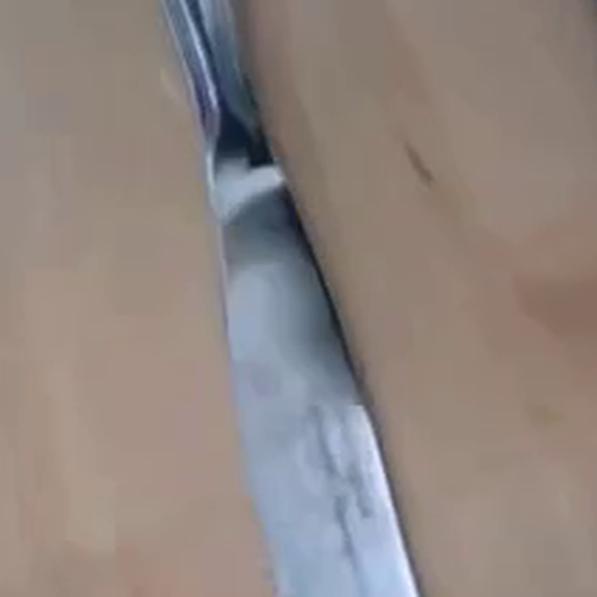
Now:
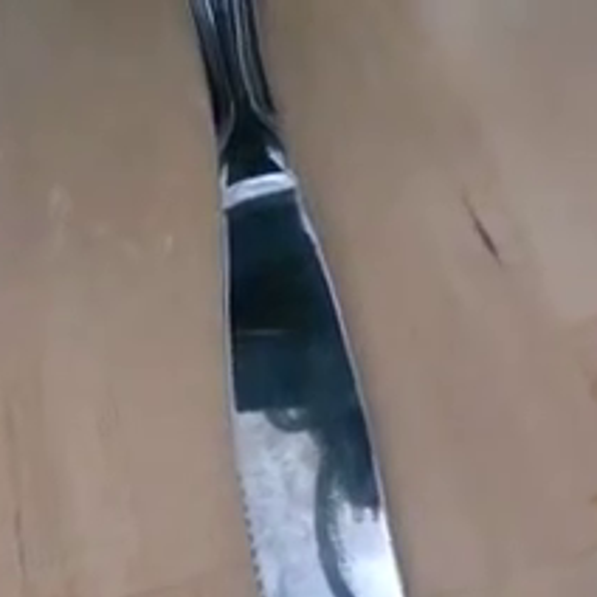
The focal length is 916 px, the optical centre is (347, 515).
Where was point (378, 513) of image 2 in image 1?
moved
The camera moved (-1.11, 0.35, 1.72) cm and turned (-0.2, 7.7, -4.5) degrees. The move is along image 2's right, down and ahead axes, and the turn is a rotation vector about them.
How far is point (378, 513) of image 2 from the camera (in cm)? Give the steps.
In image 1: it moved, so can't triangulate
Estimated depth: about 12.2 cm
